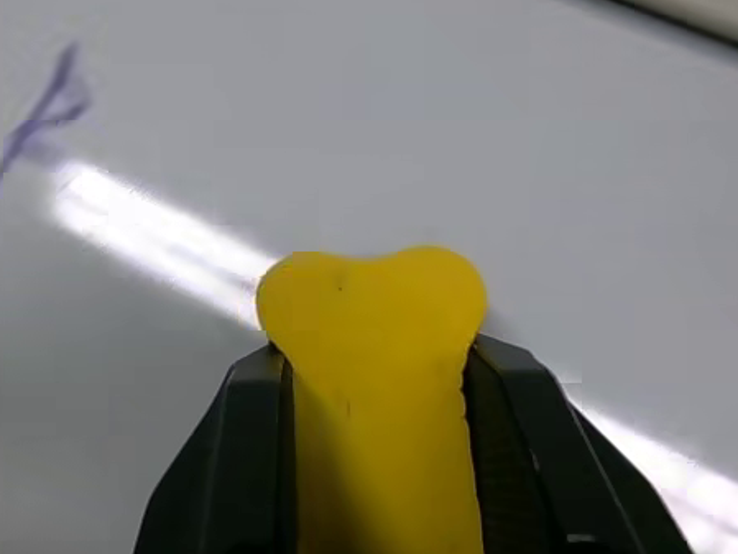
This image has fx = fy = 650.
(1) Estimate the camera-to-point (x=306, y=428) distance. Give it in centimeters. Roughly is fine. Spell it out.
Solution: nine centimetres
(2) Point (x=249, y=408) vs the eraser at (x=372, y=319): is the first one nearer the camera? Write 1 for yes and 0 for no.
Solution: 1
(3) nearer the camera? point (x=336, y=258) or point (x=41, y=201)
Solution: point (x=336, y=258)
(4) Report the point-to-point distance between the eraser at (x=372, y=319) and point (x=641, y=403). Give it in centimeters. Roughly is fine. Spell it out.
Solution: five centimetres
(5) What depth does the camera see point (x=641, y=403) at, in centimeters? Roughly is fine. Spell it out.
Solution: eleven centimetres
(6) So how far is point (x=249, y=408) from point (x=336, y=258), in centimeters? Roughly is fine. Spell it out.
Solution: three centimetres
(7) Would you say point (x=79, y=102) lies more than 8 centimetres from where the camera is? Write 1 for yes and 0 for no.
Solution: 1
